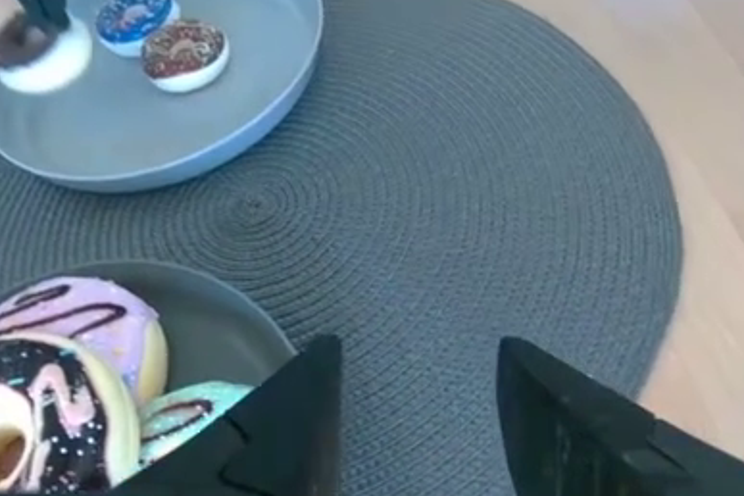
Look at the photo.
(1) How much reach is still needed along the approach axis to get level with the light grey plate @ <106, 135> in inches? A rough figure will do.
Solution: 9 inches
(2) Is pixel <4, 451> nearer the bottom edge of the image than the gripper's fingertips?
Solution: Yes
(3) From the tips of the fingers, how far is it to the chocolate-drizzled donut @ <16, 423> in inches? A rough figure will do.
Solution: 6 inches
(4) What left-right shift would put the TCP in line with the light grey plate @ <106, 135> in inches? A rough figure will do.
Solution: Left: 6 inches
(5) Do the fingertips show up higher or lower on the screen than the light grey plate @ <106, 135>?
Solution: Lower
